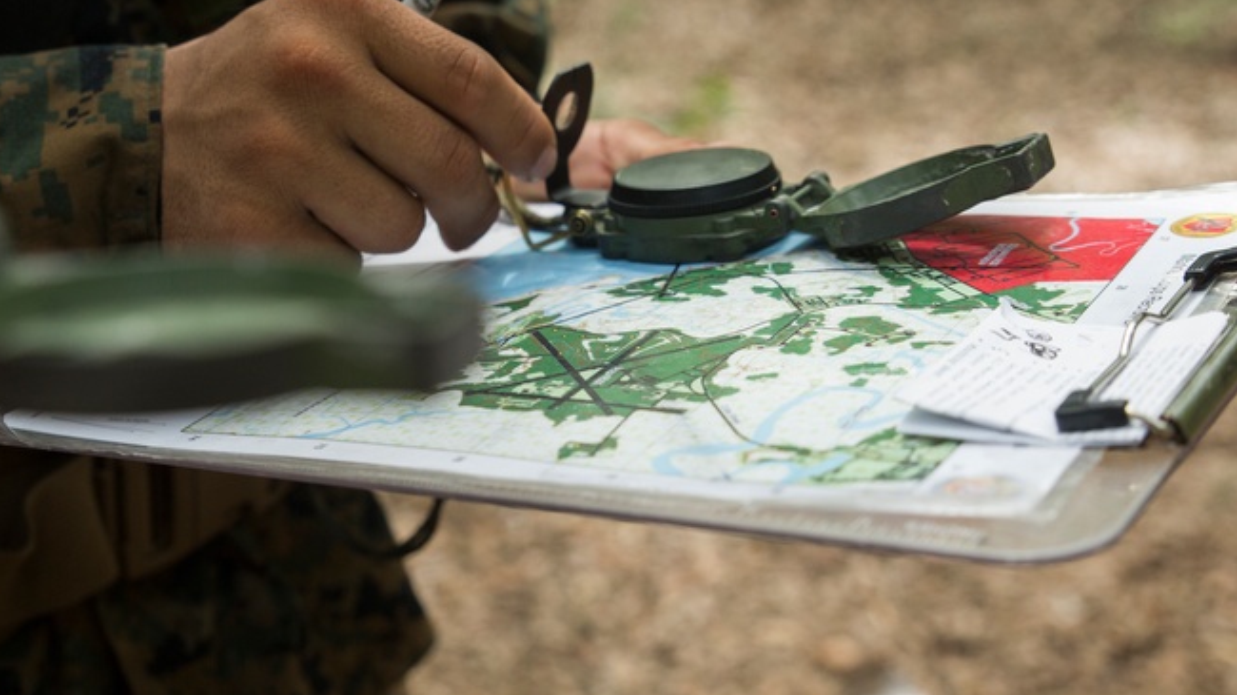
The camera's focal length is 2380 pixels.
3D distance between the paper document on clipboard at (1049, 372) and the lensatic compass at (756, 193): 12.5 centimeters
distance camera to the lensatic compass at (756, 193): 65.7 centimeters
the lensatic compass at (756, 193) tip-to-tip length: 15.0 centimeters
